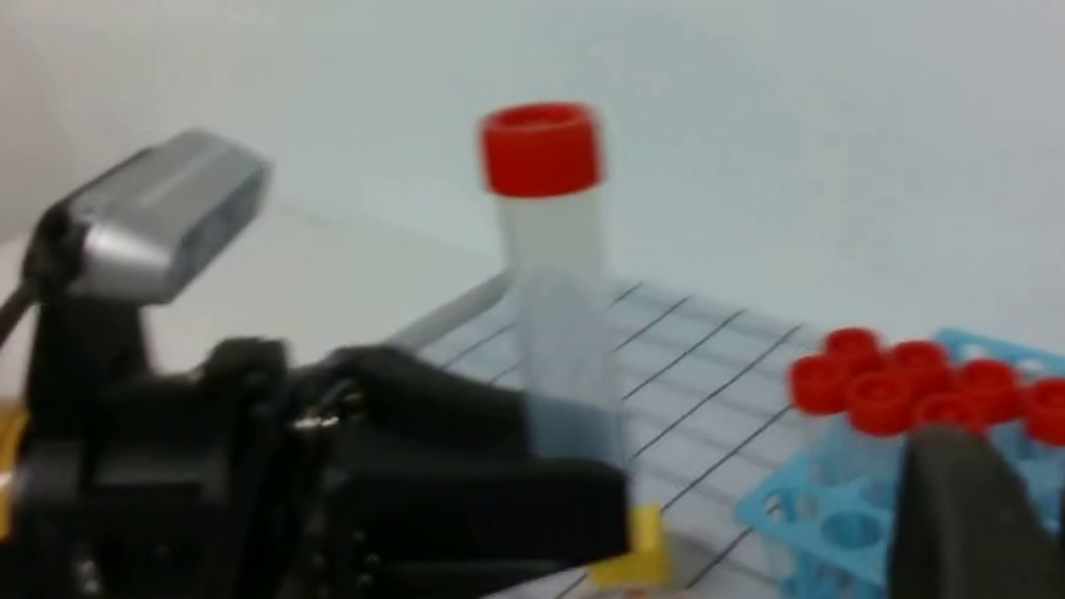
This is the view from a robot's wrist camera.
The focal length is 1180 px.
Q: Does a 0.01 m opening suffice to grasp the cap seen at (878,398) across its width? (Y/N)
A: N
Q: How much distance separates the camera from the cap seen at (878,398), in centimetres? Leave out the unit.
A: 53.2
